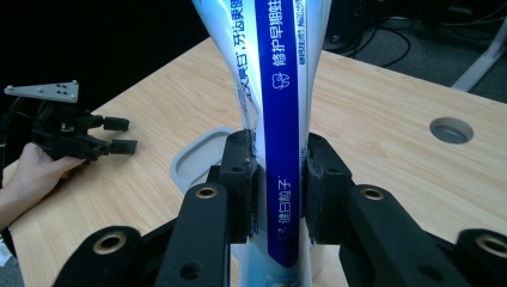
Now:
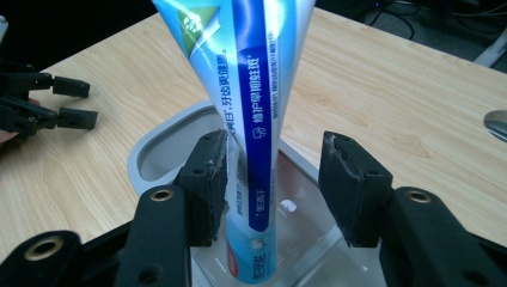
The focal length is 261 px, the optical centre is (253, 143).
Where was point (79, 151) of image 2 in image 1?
[126, 171]
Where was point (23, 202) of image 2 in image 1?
[90, 210]
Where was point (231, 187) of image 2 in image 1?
hidden
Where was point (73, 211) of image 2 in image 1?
[126, 213]
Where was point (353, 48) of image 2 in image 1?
[331, 76]
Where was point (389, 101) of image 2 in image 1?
[357, 116]
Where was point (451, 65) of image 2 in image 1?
[408, 84]
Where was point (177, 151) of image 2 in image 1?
[199, 162]
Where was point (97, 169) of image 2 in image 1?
[140, 183]
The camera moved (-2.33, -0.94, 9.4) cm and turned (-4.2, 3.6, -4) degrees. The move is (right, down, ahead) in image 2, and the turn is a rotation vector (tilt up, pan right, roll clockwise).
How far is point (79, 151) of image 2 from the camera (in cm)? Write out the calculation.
In image 1: (126, 171)
Lens distortion: small
Corrected for the turn = (126, 171) rotated by (4.2, -3.6, 4) degrees = (105, 143)
Parallax in x = 105 - 79 = 26 px
Pixels from centre = 105 - 253 = -148 px
Depth = (focal length * move right - pixels from centre * move ahead) / parallax = (261 * (-2.33) - (-148) * 9.4) / 26 = (-608.13 - (-1391.2)) / 26 = 783.07 / 26 = 30.1 cm
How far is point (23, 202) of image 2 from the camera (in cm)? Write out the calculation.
In image 1: (90, 210)
Lens distortion: small
Corrected for the turn = (90, 210) rotated by (4.2, -3.6, 4) degrees = (65, 180)
Parallax in x = 65 - 23 = 42 px
Pixels from centre = 65 - 253 = -188 px
Depth = (focal length * move right - pixels from centre * move ahead) / parallax = (261 * (-2.33) - (-188) * 9.4) / 42 = (-608.13 - (-1767.2)) / 42 = 1159.07 / 42 = 27.6 cm
